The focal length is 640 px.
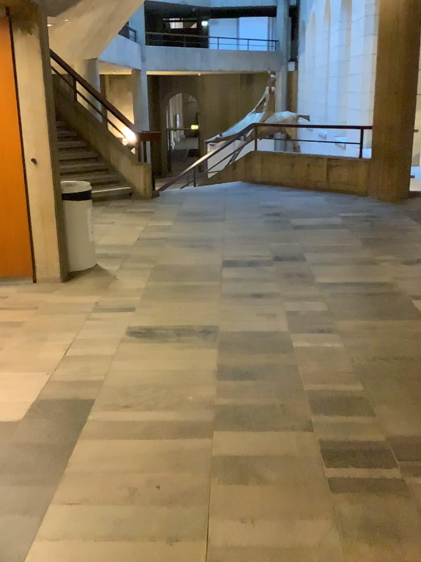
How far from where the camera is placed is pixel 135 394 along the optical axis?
3.27 metres

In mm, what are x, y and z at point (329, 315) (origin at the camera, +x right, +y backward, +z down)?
(794, -4325, 229)

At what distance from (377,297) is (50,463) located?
2.82m

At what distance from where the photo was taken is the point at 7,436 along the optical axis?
9.40 feet

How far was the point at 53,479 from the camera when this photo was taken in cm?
256

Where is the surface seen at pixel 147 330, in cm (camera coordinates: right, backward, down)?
(-40, -410, 31)

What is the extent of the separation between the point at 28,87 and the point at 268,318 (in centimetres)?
249

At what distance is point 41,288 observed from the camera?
16.2 feet

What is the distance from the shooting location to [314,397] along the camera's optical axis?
10.5 feet

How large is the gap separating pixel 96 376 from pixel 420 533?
186 cm

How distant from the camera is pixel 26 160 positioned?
4887mm

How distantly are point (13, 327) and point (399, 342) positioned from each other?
241 centimetres

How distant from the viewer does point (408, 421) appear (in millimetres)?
2973

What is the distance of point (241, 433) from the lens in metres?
2.88

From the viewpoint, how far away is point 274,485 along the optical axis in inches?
98.4

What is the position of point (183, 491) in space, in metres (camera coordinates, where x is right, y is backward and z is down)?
(-0.10, -2.47, 0.80)
